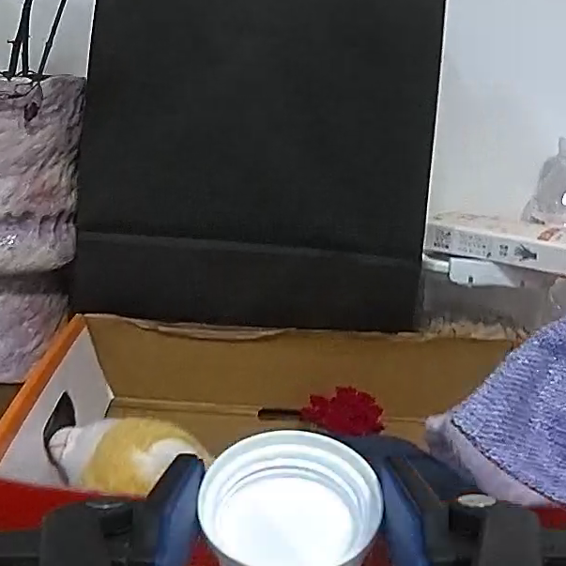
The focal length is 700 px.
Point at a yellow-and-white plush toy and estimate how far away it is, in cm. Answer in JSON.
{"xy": [124, 454], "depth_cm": 29.8}
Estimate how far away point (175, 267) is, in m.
0.506
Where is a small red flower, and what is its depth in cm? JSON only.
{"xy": [344, 409], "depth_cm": 46.6}
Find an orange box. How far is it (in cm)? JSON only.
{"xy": [35, 417], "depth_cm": 35.7}
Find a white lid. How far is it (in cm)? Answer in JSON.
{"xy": [290, 512], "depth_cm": 13.0}
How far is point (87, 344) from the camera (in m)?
0.483
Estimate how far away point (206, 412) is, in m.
0.513
